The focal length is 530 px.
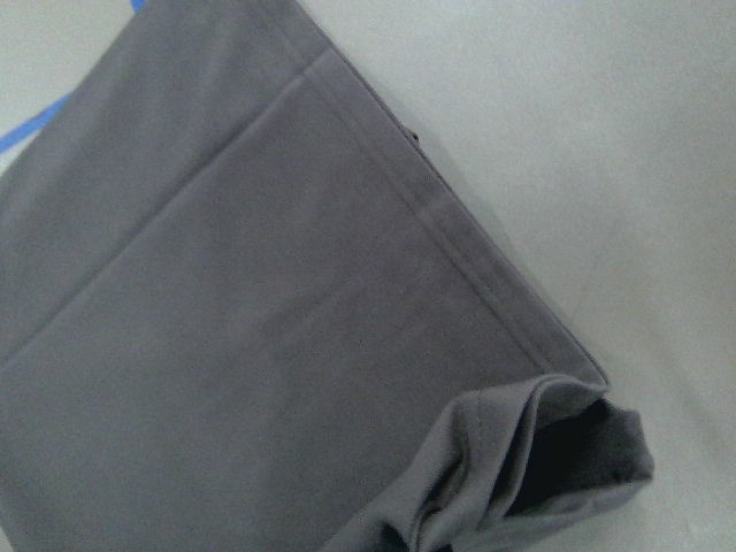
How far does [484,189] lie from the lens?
26.1 cm

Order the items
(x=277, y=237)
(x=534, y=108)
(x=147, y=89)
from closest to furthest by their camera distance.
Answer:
(x=534, y=108) < (x=277, y=237) < (x=147, y=89)

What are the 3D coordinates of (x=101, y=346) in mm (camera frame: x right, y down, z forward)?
(-169, 46, 337)

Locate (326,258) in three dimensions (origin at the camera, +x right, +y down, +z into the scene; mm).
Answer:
(-24, -9, 287)

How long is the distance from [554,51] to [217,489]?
0.979 ft

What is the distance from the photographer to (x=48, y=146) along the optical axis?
1.158ft

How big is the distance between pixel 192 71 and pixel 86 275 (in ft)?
0.473

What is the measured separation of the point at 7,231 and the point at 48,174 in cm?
4.7

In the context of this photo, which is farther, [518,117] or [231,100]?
[231,100]

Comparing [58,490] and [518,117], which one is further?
[58,490]

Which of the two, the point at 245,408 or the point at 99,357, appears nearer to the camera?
the point at 245,408

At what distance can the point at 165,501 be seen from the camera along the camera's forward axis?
319mm

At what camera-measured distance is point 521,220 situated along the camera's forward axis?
10.00 inches

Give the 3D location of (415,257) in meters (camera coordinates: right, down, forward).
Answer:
(0.024, -0.009, 0.273)

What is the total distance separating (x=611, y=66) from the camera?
0.255m

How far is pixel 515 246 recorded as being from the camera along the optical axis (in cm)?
25.2

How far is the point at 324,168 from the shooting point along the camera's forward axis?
0.926ft

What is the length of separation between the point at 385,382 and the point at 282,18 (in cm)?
20.8

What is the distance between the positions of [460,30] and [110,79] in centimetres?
22.3

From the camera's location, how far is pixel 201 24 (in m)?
0.313

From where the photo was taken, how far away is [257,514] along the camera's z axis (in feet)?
0.967

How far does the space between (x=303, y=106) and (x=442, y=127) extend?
0.076 m

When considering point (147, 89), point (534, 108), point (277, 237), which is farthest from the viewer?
point (147, 89)
